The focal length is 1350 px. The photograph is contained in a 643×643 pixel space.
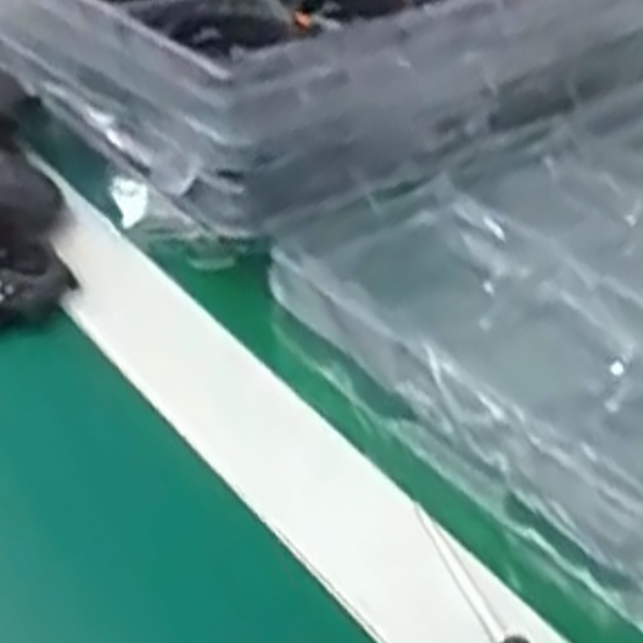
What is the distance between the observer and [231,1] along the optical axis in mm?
554

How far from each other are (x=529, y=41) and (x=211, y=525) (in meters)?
0.705

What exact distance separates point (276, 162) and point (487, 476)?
15.7 centimetres

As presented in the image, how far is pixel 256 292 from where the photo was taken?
1.765ft

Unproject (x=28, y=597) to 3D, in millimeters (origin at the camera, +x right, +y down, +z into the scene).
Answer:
(-260, 244, 1187)

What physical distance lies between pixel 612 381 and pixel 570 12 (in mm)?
209

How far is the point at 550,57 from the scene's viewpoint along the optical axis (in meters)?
0.573

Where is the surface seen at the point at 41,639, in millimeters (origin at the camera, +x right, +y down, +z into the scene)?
(-253, 287, 1209)

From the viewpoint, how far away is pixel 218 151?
490mm

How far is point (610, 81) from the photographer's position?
60.3cm

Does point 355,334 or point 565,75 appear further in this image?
point 565,75

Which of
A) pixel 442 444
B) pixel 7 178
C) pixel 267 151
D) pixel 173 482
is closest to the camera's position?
pixel 442 444

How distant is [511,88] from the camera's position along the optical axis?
1.845 feet

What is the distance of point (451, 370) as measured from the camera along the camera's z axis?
42.7 centimetres

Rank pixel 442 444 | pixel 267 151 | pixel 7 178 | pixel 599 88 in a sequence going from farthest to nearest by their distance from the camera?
pixel 599 88 → pixel 7 178 → pixel 267 151 → pixel 442 444

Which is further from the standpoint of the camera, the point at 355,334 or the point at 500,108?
the point at 500,108

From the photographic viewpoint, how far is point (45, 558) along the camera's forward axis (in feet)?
3.875

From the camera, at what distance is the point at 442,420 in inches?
16.72

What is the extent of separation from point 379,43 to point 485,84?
0.052 metres

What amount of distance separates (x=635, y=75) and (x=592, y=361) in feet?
0.712

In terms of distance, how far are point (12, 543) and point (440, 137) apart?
0.744 m

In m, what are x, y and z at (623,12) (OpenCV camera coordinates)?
(0.133, -0.135, 0.597)
